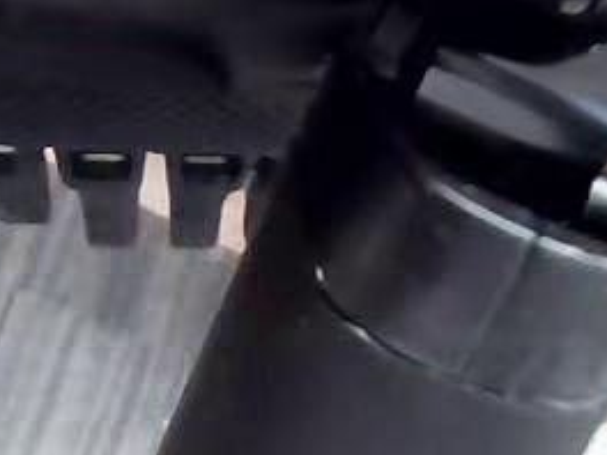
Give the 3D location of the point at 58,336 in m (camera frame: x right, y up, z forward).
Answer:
(-0.210, -0.091, 0.557)

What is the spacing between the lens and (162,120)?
77mm

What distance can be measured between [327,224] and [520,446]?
0.90 inches

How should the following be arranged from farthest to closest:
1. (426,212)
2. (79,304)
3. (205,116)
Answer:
(79,304)
(205,116)
(426,212)

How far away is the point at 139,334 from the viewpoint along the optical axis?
0.594 meters

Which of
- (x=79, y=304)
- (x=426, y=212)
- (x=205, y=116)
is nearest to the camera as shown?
(x=426, y=212)

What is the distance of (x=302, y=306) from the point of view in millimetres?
51

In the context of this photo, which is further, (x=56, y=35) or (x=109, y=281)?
(x=109, y=281)

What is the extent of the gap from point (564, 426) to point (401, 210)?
2.2 centimetres

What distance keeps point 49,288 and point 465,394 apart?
565 millimetres

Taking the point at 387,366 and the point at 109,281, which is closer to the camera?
the point at 387,366

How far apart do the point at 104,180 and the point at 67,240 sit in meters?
0.486

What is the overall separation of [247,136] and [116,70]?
2.2 centimetres

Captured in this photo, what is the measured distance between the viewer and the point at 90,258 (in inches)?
23.24

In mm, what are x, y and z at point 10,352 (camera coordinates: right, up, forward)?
(-244, -101, 533)

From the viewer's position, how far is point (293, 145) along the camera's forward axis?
0.195 feet

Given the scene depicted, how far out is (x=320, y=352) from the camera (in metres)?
0.051

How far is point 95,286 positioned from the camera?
58.6 cm

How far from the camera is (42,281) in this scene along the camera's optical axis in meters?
0.563

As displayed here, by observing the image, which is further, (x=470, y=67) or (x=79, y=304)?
(x=79, y=304)

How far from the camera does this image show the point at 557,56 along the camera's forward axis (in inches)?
2.20

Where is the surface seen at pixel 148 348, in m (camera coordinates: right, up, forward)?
(-0.141, -0.107, 0.595)
